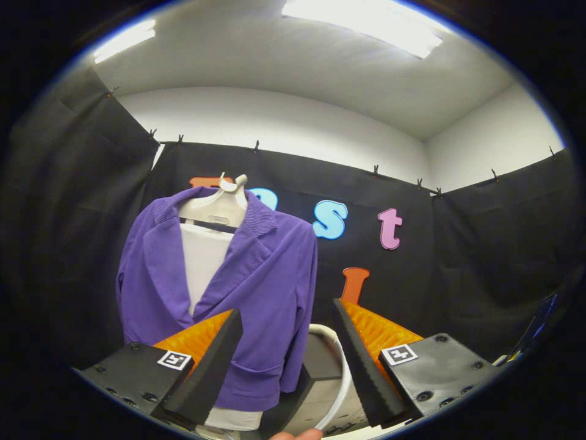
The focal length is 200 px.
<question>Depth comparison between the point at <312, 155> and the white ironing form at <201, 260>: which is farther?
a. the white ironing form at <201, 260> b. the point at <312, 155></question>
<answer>b. the point at <312, 155></answer>
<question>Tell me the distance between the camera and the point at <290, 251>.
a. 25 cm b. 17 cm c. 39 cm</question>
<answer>c. 39 cm</answer>
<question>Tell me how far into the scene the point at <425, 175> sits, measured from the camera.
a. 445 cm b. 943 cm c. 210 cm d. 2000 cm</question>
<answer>c. 210 cm</answer>
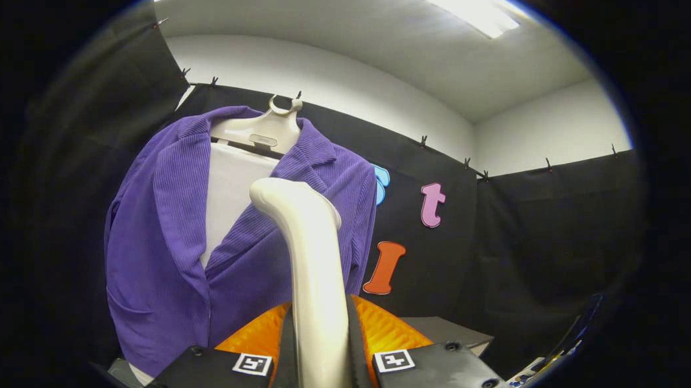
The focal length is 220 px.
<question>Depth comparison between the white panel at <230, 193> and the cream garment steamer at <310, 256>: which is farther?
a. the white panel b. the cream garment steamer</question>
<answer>a. the white panel</answer>
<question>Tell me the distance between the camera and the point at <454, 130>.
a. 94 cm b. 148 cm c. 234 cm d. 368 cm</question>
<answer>c. 234 cm</answer>
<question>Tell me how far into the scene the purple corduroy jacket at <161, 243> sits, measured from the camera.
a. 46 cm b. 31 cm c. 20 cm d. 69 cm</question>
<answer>c. 20 cm</answer>
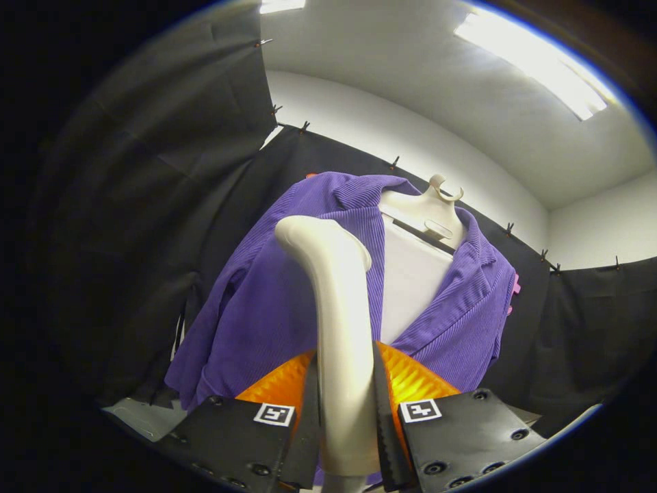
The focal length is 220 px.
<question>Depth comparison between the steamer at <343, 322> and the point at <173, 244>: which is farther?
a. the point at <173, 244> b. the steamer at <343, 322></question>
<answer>a. the point at <173, 244></answer>
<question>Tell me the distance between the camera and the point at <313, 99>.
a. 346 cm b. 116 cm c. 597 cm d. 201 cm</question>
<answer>d. 201 cm</answer>
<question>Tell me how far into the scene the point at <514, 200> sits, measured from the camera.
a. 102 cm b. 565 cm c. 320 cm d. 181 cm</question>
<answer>d. 181 cm</answer>
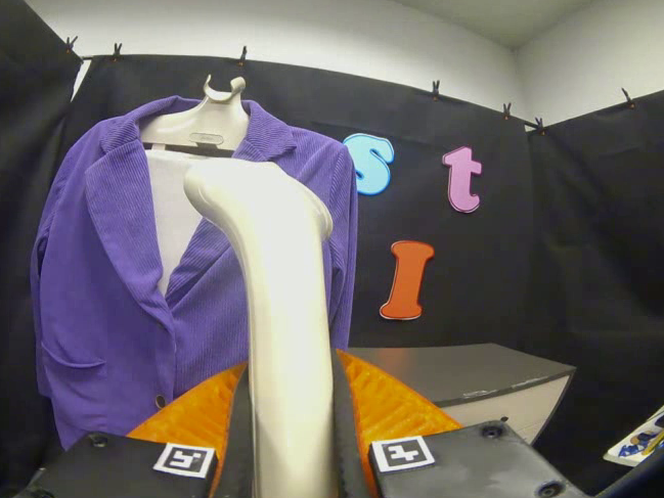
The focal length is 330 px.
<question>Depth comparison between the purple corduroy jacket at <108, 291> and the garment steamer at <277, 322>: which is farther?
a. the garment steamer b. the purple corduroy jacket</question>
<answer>b. the purple corduroy jacket</answer>
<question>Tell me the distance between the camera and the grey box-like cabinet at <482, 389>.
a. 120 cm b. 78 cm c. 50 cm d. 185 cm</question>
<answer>c. 50 cm</answer>
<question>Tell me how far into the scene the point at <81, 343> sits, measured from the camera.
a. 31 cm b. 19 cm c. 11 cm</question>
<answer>a. 31 cm</answer>
